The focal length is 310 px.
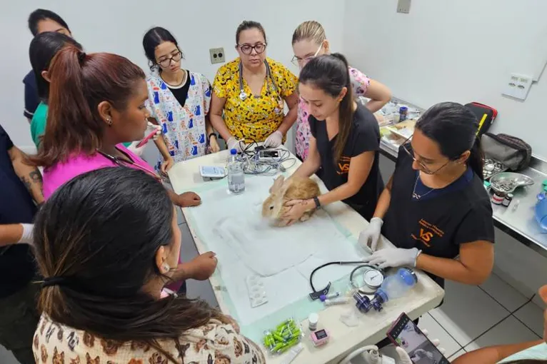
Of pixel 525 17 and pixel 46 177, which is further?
pixel 525 17

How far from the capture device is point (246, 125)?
2166mm

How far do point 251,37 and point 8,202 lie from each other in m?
1.47

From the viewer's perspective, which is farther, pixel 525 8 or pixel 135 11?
pixel 135 11

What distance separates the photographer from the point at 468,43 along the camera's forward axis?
6.92ft

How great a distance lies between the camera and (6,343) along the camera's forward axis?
137 cm

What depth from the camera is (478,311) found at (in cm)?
194

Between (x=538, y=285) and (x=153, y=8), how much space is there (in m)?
3.29

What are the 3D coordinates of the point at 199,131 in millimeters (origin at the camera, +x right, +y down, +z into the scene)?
(-519, -354, 2205)

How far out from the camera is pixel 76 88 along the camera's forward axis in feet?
3.22

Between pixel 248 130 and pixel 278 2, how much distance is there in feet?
4.58

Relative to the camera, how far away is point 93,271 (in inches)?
21.9

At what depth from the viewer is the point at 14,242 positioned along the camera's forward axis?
1.12 m

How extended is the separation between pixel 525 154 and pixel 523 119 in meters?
0.23

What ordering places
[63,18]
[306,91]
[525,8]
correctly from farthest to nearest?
[63,18] → [525,8] → [306,91]

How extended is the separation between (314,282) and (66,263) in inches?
32.0

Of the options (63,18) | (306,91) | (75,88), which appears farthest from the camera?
(63,18)

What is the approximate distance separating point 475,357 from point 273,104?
1696 mm

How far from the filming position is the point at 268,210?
1421 mm

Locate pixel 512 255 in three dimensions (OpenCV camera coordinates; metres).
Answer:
(1.56, 0.48, 2.05)

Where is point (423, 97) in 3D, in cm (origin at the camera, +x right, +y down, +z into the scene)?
(122, -68, 254)

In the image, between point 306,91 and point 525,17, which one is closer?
point 306,91

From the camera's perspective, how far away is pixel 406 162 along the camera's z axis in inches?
50.8
